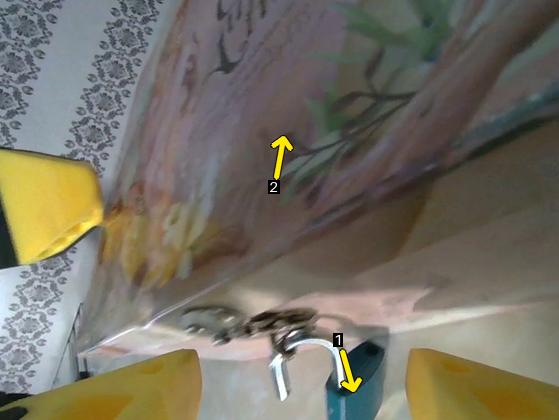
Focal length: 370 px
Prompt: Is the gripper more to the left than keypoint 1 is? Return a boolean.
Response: true

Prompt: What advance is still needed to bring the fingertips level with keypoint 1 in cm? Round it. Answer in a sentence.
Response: In the pointing direction, the distance still to close between the jaws and keypoint 1 is 1 cm.

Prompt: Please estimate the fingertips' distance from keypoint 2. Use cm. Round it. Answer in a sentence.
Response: The Euclidean distance from the gripper fingertips to keypoint 2 is 6 cm.

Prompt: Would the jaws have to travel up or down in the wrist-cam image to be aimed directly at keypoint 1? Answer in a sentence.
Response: In image space, the end effector points at keypoint 1 after moving down.

